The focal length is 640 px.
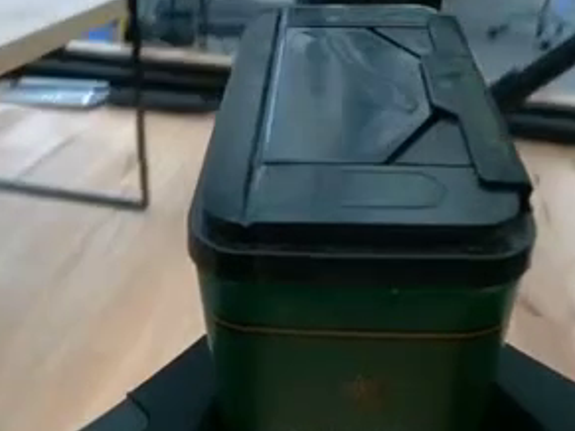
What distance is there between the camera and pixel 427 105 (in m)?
0.070

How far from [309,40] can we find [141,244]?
0.350m

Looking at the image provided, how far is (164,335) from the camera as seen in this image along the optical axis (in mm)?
340

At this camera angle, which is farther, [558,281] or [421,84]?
[558,281]

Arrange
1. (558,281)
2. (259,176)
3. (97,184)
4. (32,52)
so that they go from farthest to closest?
1. (97,184)
2. (558,281)
3. (32,52)
4. (259,176)

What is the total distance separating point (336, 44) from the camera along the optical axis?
8.3cm

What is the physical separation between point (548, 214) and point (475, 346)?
0.471m

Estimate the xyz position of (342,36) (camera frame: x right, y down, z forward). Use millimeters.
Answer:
(7, -23, 84)

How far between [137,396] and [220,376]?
1.3 cm

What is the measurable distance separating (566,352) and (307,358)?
0.331m

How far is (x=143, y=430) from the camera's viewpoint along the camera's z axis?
66 mm

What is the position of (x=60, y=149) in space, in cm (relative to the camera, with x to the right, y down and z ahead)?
(-19.1, -5.5, 53.9)

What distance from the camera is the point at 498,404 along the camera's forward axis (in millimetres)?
74

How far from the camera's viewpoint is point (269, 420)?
68mm

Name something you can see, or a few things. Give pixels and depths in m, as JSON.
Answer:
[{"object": "green pepper tin", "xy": [362, 269], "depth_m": 0.057}]

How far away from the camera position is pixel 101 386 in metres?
0.303

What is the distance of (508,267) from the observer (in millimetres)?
57
